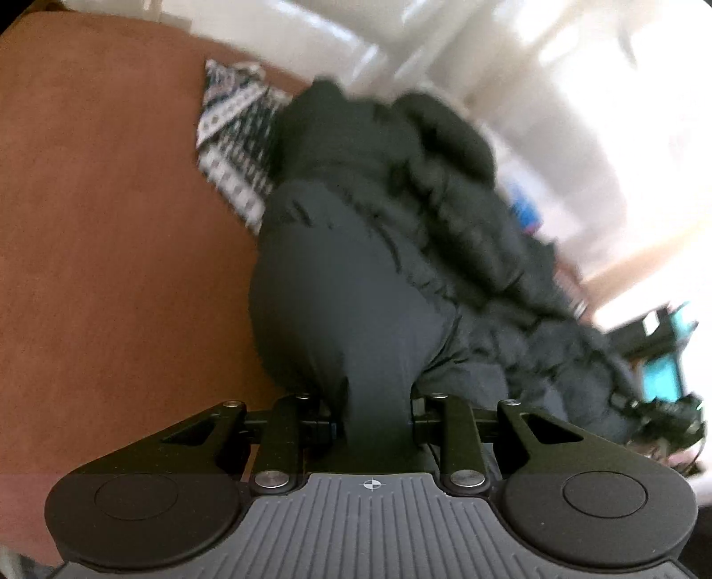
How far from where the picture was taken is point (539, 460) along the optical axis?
6.2cm

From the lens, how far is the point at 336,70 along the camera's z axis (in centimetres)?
47.1

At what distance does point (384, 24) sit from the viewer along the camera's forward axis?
0.393 m

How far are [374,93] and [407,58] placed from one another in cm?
9.2

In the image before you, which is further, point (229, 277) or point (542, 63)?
point (542, 63)

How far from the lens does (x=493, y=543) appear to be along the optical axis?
42 millimetres

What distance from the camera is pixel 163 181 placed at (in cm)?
25.1

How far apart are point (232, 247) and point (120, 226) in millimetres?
106

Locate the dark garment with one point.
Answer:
[356,267]

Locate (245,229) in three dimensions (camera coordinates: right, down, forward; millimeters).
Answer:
(-116, -73, 287)

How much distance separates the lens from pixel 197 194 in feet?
0.885

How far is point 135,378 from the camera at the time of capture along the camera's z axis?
18.7 cm

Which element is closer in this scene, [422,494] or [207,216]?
[422,494]

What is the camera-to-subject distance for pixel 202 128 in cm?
29.7

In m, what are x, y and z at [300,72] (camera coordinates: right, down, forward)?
(-0.121, -0.404, 0.459)

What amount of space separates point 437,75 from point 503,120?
16.7 cm

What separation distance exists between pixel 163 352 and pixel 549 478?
0.791ft

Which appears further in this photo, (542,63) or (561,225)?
(561,225)
